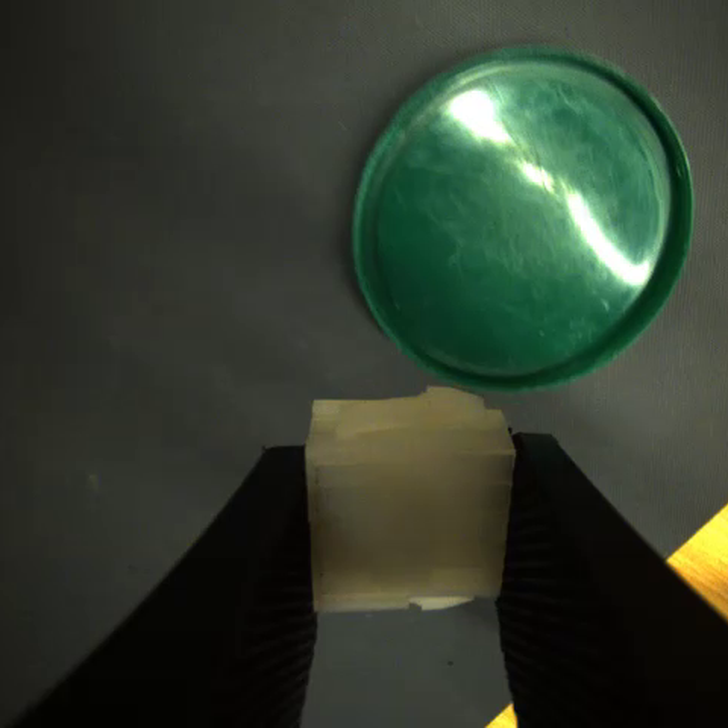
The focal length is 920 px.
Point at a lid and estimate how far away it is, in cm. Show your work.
Location: (524, 203)
Edge pixels: (423, 364), (621, 76)
Apparent size = √((621 − 423)² + (364 − 76)²) = 349 px
True size ≈ 8.4 cm
Distance = focal length × true size / apparent size = 920 × 8.4 / 349 = 22.1 cm
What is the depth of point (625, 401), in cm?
24.7
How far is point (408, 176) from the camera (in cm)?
22.2
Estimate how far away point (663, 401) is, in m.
0.247
